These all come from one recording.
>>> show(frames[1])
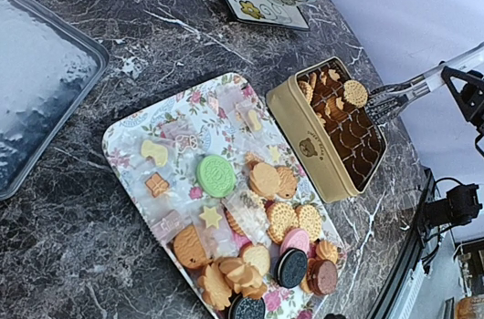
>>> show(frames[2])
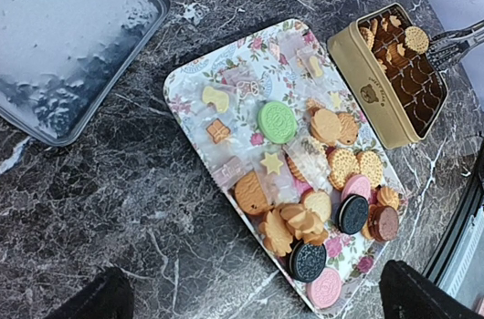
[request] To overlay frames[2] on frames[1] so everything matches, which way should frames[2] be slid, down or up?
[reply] Down.
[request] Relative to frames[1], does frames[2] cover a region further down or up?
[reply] Down.
